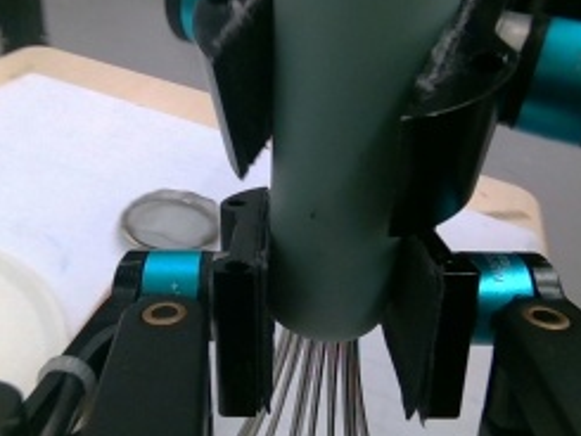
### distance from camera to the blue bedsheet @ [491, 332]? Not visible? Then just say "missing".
missing

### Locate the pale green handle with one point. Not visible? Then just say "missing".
[349, 103]

